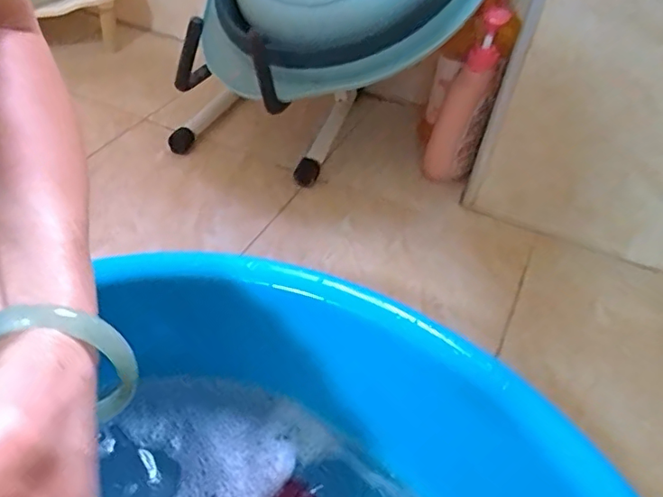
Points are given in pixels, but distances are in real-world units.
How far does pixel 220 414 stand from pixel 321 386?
0.08 meters

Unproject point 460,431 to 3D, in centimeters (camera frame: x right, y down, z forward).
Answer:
(7.9, 11.5, 35.4)

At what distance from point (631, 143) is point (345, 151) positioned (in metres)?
0.35

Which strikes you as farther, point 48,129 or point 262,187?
point 262,187

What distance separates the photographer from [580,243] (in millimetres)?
721

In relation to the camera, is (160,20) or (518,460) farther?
(160,20)

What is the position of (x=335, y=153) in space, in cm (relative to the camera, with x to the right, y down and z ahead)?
(0.3, -13.7, 79.4)

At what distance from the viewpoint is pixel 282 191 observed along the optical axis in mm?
744

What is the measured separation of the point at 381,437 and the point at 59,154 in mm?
284

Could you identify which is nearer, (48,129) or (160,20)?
(48,129)

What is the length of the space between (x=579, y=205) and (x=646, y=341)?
175mm

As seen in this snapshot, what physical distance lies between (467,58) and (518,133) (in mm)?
124

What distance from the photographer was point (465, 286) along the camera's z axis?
0.65m

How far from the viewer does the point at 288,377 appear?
1.383ft

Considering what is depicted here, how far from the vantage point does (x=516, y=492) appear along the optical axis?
332 mm

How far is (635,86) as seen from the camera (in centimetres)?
57.4

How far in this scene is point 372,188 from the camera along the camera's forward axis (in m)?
0.75

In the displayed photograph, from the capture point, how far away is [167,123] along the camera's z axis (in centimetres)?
86.1

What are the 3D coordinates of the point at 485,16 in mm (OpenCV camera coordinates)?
(179, -273, 668)

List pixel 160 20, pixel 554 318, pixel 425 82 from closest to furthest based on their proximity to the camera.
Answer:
pixel 554 318 < pixel 425 82 < pixel 160 20

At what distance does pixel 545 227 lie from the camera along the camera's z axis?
28.90 inches

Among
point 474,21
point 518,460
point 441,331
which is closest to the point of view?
point 518,460

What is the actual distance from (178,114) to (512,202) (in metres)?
0.53
